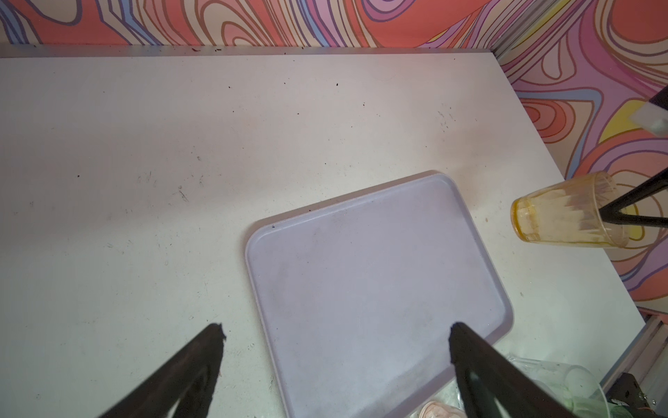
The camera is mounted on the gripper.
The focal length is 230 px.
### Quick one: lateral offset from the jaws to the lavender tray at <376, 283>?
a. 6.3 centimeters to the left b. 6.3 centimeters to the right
b

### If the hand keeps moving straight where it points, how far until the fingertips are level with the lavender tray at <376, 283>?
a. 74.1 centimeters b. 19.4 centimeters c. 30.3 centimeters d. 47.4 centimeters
b

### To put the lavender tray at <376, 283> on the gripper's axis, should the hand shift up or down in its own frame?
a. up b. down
b

